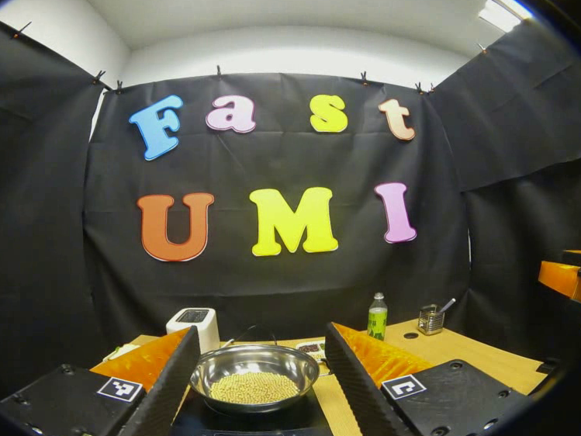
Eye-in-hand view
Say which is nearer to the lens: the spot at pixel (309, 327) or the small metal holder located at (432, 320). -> That's the small metal holder located at (432, 320).
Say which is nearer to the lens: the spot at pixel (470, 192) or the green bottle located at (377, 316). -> That's the green bottle located at (377, 316).
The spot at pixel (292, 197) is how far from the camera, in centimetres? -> Approximately 100.3 cm.
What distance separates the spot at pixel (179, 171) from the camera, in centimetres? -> Maybe 93.6 cm.
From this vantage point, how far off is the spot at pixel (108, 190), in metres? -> 0.864 m, roughly.
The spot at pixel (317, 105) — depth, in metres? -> The depth is 1.063 m.
